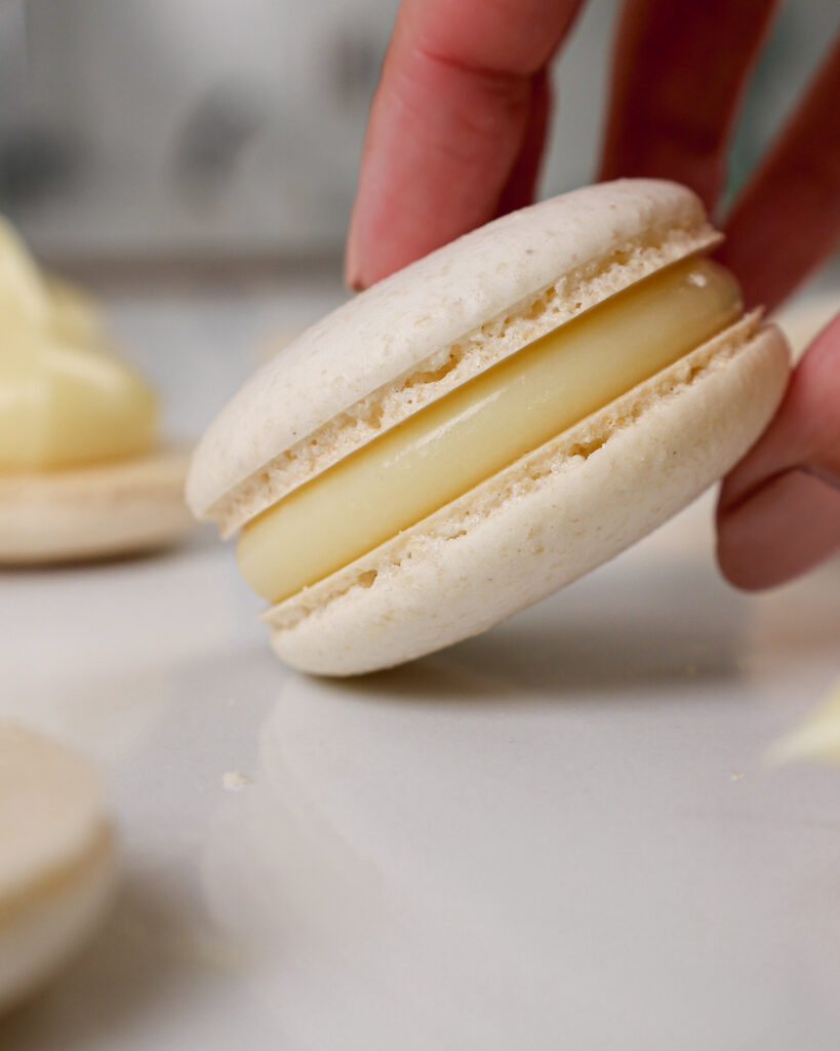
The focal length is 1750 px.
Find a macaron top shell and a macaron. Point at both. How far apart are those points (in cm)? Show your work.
Macaron top shell: pixel (427, 336), depth ≈ 13.5 cm
Macaron: pixel (489, 424), depth ≈ 13.7 cm
Offset in the image plane ≈ 0.8 cm
Depth offset = 13.7 - 13.5 = 0.2 cm
Distance = √(offset in the image plane² + depth offset²) = √(0.8² + 0.2²) = 0.8 cm
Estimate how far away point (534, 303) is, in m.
0.138
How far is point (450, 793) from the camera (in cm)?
13.1
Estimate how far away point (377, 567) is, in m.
0.142
